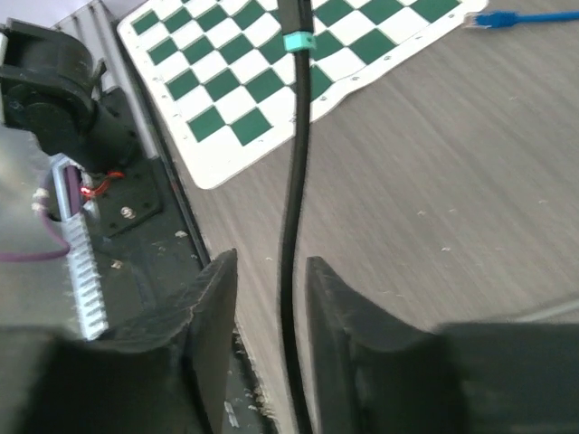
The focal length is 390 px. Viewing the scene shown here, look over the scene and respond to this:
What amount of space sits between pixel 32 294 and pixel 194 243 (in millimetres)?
186

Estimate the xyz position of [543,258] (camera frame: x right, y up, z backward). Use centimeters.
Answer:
(17.8, -2.9, -27.9)

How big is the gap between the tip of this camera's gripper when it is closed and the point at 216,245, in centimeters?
21.3

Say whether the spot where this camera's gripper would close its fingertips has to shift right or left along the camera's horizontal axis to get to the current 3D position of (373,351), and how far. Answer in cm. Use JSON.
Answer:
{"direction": "right", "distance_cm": 2.0}

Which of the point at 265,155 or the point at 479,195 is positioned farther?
the point at 265,155

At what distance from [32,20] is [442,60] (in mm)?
579

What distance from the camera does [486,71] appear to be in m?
0.350

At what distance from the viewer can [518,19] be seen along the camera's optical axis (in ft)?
1.179

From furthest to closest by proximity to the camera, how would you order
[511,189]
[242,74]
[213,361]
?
[242,74]
[511,189]
[213,361]

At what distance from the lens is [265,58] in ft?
1.407

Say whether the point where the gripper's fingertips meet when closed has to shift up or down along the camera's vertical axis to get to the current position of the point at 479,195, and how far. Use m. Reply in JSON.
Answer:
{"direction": "up", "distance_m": 0.034}

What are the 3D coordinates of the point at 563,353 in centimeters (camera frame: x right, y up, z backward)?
(2.3, -1.2, -3.4)

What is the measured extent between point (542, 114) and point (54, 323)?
47.2 centimetres

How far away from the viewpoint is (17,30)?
1.004 feet

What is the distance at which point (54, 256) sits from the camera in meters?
0.399

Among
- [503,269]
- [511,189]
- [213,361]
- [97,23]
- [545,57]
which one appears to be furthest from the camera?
[97,23]

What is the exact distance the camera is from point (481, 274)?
28.5 centimetres

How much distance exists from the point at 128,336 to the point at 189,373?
0.054ft

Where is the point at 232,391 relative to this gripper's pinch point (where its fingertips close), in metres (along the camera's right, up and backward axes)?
(-0.036, -0.117, -0.150)

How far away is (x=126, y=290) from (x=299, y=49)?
300 millimetres

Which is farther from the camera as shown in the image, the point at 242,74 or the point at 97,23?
the point at 97,23

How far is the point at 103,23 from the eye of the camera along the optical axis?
1.796 ft

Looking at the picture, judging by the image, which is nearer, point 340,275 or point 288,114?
point 340,275

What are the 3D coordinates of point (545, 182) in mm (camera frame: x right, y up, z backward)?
(192, 26, -299)

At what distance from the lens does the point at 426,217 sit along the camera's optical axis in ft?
1.025

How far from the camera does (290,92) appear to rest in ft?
1.312

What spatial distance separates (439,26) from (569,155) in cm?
17.3
